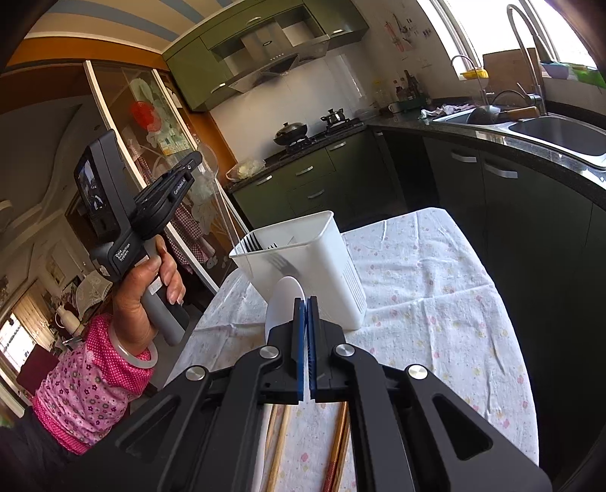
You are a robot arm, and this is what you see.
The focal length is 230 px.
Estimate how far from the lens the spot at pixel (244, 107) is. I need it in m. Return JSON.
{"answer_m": 2.00}
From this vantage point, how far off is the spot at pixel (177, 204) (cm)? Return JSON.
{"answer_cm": 18}
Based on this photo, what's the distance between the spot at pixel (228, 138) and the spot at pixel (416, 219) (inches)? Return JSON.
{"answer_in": 90}
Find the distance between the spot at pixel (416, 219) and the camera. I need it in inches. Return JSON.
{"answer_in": 18}
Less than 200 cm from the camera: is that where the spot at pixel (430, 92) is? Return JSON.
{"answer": true}
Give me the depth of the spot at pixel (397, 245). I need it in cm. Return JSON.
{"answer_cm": 41}
